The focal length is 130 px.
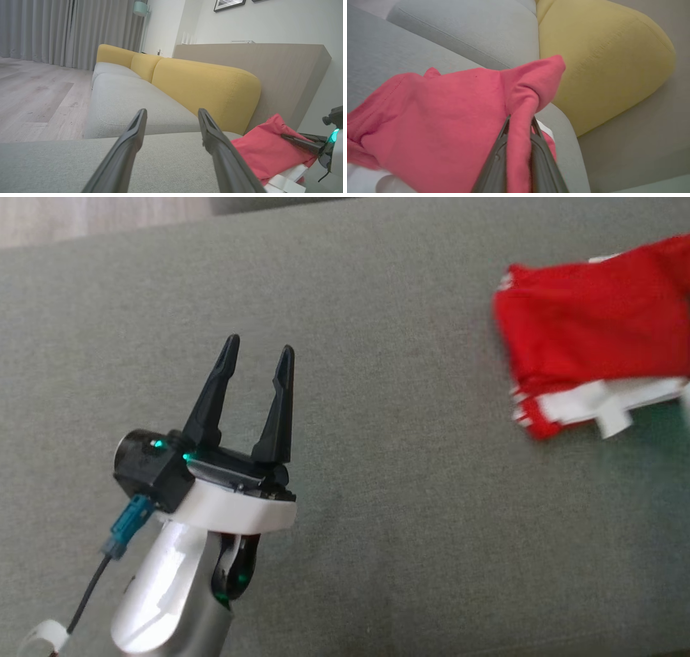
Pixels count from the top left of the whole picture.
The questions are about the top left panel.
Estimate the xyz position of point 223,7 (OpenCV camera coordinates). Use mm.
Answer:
(601, -1070, 1448)

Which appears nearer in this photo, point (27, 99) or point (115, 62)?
point (27, 99)

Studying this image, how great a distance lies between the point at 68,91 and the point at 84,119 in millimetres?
752

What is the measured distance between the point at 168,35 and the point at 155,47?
0.50 metres

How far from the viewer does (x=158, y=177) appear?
24.4cm

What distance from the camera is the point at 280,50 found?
0.77 metres

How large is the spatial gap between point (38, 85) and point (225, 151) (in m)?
2.14

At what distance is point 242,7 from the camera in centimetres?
129.6

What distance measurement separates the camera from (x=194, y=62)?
41.38 inches

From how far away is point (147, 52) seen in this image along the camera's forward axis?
9.151ft

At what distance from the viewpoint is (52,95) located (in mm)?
1306

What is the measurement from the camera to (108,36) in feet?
9.86

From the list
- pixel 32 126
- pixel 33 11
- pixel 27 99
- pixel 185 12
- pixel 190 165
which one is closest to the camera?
pixel 190 165

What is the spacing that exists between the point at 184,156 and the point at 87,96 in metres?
1.59

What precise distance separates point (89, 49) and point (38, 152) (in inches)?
132.66

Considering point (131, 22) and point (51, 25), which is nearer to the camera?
point (51, 25)

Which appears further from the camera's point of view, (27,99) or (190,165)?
(27,99)

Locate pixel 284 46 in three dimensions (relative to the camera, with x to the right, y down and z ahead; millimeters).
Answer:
(668, -330, 745)

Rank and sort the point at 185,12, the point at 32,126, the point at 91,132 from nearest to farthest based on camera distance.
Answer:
the point at 91,132 < the point at 32,126 < the point at 185,12

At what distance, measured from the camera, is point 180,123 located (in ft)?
2.10

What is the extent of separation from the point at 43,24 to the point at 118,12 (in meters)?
1.50

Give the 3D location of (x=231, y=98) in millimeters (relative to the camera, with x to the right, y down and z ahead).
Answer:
(322, -17, 695)

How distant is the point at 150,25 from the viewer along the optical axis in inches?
110.01
